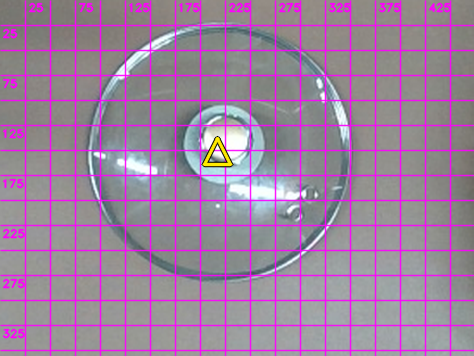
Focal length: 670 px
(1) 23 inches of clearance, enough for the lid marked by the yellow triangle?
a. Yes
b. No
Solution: a
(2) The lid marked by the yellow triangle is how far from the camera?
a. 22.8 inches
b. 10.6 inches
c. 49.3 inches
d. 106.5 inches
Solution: a
